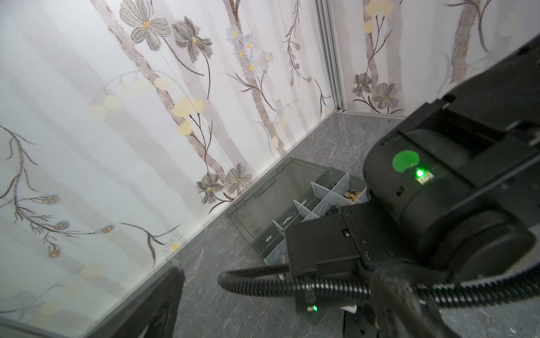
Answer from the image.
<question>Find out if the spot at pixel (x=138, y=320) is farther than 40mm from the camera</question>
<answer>yes</answer>
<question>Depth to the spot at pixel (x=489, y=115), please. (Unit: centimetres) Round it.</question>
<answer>It's roughly 10cm from the lens.</answer>
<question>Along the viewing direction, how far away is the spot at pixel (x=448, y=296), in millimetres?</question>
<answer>It's 109mm away.</answer>
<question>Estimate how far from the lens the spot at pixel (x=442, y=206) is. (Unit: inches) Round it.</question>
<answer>It's about 4in away.</answer>
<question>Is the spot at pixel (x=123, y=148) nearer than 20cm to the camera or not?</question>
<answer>no</answer>
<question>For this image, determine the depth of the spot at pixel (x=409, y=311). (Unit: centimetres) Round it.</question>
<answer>Roughly 7cm.</answer>
